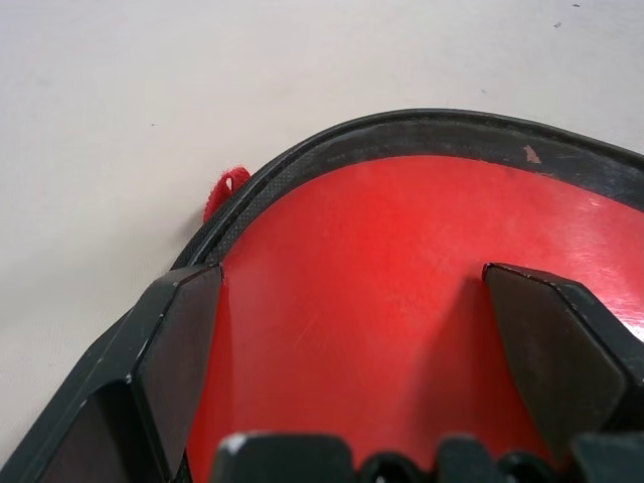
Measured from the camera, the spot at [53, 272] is 110 millimeters away.
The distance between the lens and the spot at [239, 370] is 91 millimeters.
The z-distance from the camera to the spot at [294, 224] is 113 millimeters.
